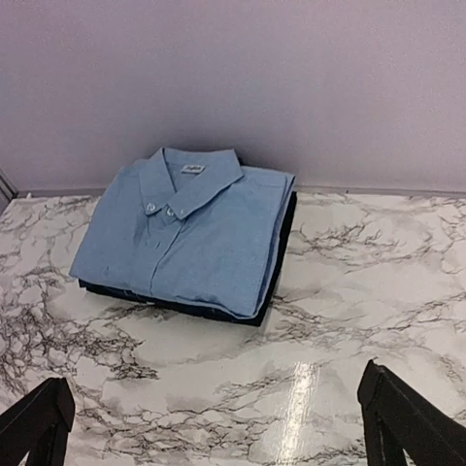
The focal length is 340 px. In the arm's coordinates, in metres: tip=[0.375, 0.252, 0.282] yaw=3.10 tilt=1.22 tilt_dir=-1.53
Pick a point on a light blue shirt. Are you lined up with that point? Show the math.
Light blue shirt: at (185, 225)
Spot straight below the gripper: (271, 456)
Gap right in the image ≈ -0.071 m
Gap up in the image ≈ 0.269 m
Image right, in the arm's axes = (cos(yaw), sin(yaw)) = (cos(3.10), sin(3.10)) = (-0.999, 0.042)
Image up, in the arm's axes = (-sin(yaw), cos(yaw)) = (-0.042, -0.999)
Move = gap right * image right + gap up * image up = -0.071 * (-0.999, 0.042) + 0.269 * (-0.042, -0.999) = (0.060, -0.272) m
Goal = tip + move = (0.375, 0.252) + (0.060, -0.272) = (0.435, -0.020) m
Length of the move = sqrt(0.060^2 + (-0.272)^2) = 0.279 m
Lined up (within 0.02 m)? 0.279 >= 0.02, so no
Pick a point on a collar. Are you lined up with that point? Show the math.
Collar: at (221, 170)
Spot straight below the gripper: (271, 456)
Gap right in the image ≈ -0.019 m
Gap up in the image ≈ 0.350 m
Image right, in the arm's axes = (cos(yaw), sin(yaw)) = (cos(3.10), sin(3.10)) = (-0.999, 0.042)
Image up, in the arm's axes = (-sin(yaw), cos(yaw)) = (-0.042, -0.999)
Move = gap right * image right + gap up * image up = -0.019 * (-0.999, 0.042) + 0.350 * (-0.042, -0.999) = (0.004, -0.350) m
Goal = tip + move = (0.375, 0.252) + (0.004, -0.350) = (0.379, -0.098) m
Length of the move = sqrt(0.004^2 + (-0.350)^2) = 0.350 m
Lined up (within 0.02 m)? 0.350 >= 0.02, so no
